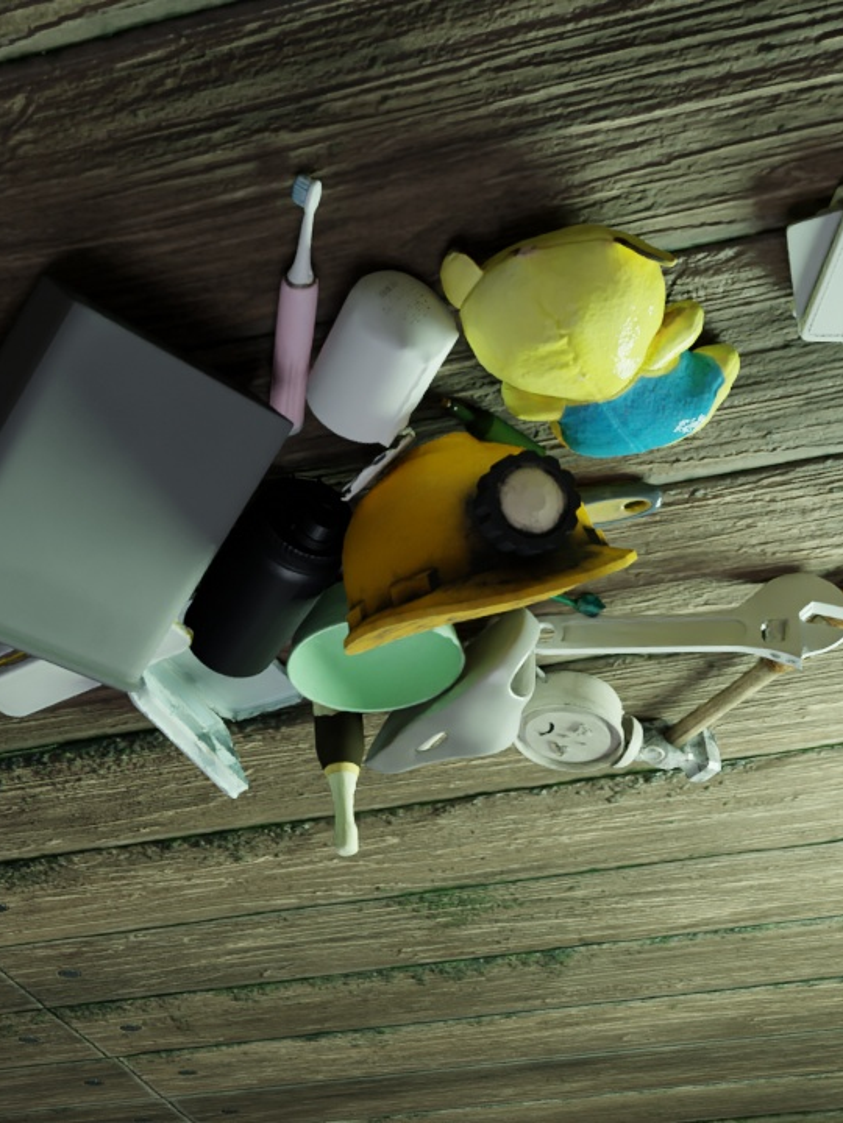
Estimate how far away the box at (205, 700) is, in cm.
130.2
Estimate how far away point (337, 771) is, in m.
1.28
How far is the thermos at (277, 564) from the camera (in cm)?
114.5
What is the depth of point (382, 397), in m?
0.94
